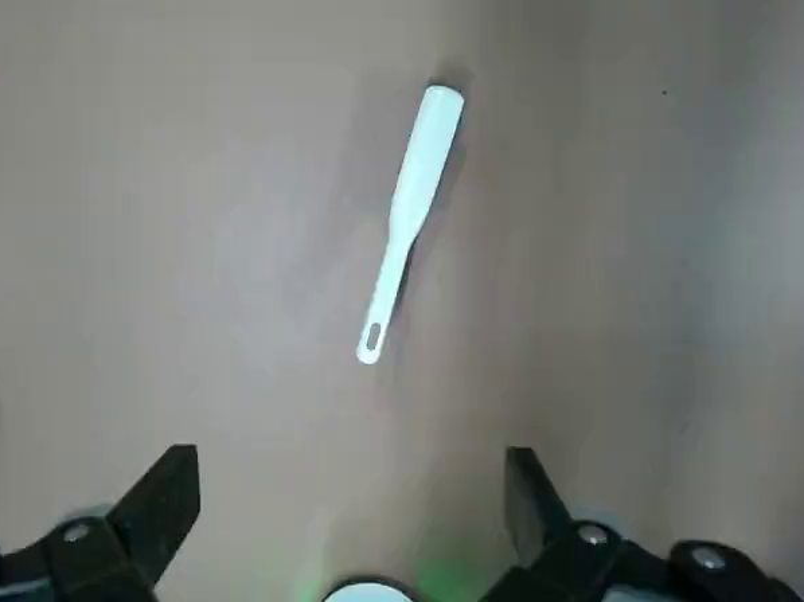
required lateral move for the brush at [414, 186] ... Right.
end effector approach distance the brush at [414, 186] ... 367 millimeters.
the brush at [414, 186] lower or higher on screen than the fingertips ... Higher.
